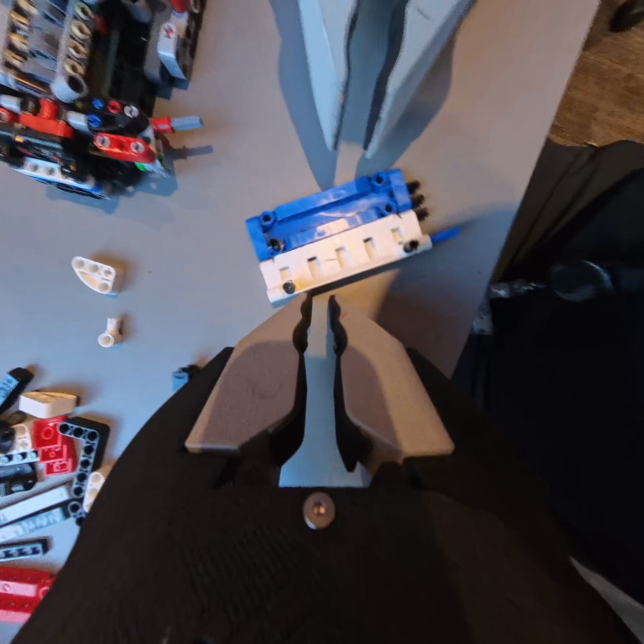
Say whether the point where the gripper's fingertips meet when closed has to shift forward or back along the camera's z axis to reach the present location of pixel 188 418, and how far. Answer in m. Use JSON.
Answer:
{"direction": "back", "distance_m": 0.081}

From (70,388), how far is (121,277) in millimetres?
72

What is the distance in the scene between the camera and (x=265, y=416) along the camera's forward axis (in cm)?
7.2

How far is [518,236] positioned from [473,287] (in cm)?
14.0

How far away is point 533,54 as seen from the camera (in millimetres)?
150

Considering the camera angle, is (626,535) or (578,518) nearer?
(626,535)

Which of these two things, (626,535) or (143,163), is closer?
(143,163)

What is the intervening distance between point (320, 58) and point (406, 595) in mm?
157

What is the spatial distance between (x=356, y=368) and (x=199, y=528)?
0.055m

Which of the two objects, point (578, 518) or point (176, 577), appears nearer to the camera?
point (176, 577)

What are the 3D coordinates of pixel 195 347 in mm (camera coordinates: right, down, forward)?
(-74, 15, 157)

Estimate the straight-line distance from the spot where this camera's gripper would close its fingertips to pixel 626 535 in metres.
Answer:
0.219

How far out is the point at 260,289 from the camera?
0.511ft

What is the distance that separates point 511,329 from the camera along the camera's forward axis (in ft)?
0.682

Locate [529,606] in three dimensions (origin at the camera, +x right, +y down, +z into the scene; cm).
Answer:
(3.0, 4.2, 4.0)

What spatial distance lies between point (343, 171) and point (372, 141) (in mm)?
31

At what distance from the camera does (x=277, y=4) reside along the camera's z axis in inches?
5.87

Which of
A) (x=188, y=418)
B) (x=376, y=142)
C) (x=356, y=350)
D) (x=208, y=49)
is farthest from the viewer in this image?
(x=208, y=49)

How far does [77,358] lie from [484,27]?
29.6 cm

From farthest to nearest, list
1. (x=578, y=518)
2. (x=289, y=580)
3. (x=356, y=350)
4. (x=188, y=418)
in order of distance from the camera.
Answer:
(x=578, y=518) → (x=356, y=350) → (x=188, y=418) → (x=289, y=580)

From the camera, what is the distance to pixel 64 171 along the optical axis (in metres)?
0.125

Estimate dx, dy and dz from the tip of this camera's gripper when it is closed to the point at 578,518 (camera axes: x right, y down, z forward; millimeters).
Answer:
(169, 144, 25)

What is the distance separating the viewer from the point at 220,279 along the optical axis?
15.5cm

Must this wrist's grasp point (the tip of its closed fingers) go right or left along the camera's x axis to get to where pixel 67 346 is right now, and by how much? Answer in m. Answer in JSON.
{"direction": "left", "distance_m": 0.147}

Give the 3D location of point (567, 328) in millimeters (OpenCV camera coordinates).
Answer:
(159, 4, 175)

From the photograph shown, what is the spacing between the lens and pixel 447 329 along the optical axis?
0.156 metres

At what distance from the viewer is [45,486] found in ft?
0.519
